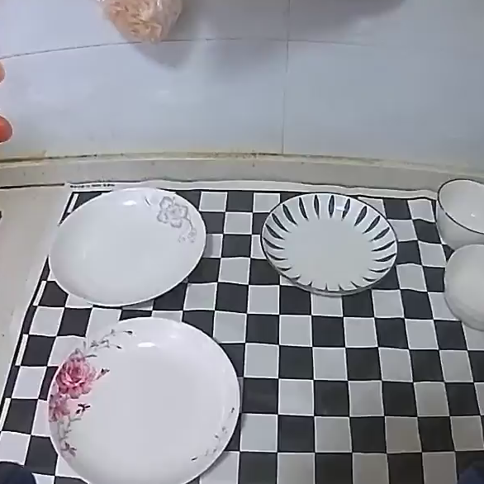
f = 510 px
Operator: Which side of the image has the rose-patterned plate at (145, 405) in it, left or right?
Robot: left
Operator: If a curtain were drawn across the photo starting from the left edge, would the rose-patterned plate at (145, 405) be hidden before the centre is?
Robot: yes
